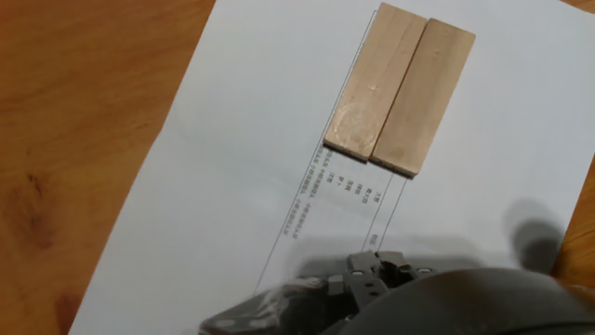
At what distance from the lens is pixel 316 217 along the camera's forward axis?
0.218 m

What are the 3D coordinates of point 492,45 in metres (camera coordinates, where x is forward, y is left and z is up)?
(0.221, -0.099, 0.065)

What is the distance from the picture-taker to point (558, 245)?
21.2 cm

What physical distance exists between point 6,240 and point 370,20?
22.7 centimetres

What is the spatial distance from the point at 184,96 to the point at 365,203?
0.112m

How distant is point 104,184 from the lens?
22.5 cm

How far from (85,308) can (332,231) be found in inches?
5.29

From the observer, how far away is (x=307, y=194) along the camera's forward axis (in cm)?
22.0

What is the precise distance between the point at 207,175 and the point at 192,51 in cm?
6.8

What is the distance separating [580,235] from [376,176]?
106 mm

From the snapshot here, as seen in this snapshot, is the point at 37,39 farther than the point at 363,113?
Yes

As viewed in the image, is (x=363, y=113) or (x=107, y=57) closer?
(x=363, y=113)

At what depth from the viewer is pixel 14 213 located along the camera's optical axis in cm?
22.6

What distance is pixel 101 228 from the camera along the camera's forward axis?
0.223 metres

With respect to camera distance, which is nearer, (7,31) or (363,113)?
(363,113)

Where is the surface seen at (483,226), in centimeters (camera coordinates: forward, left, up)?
(21.4, -9.1, -2.8)

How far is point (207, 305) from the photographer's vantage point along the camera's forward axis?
0.711ft

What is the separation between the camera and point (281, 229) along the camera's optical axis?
0.717 feet

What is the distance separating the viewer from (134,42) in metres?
0.231

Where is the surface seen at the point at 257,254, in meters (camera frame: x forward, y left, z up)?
(0.218, 0.024, -0.044)

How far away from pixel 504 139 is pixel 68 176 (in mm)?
230
